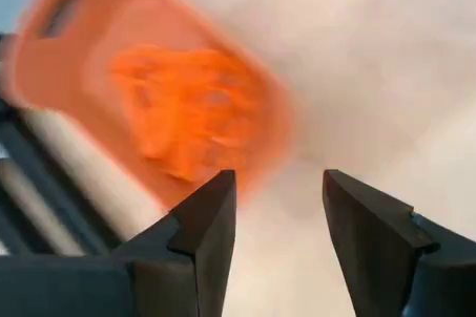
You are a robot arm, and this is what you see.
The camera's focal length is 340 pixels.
Q: If the hand keeps moving straight where it points, how far until the fingertips are level with the orange basket at (x=89, y=64) (cm)? Format: JSON
A: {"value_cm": 13.5}
Q: Horizontal and vertical move so the jaws point at the orange basket at (x=89, y=64) (cm)? Format: JSON Positive means left and down.
A: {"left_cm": 11.9, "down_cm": -1.9}
